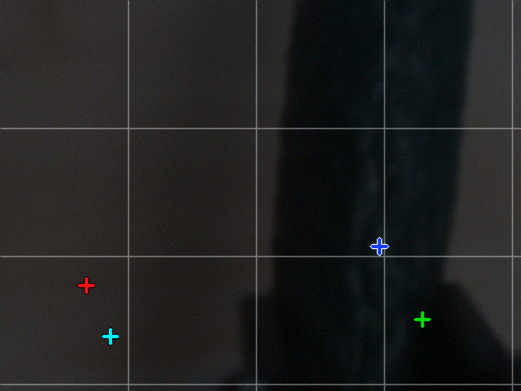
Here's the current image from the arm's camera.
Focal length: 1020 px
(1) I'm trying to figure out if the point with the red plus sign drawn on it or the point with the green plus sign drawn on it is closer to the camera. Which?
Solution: The point with the green plus sign drawn on it.
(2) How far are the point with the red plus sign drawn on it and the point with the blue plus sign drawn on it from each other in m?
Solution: Approximately 0.131 m.
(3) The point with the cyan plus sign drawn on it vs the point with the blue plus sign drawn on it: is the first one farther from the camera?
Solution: Yes.
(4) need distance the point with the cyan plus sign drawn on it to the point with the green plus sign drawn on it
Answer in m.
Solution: Approximately 0.127 m.
